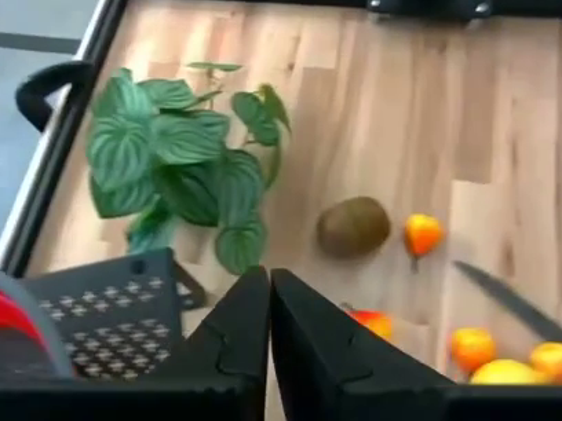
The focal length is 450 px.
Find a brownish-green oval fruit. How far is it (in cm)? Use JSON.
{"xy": [353, 222], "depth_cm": 38.8}
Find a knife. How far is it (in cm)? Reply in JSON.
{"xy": [536, 319], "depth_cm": 37.3}
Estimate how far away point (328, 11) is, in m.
0.520
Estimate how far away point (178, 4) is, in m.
0.559
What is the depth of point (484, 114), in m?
0.446
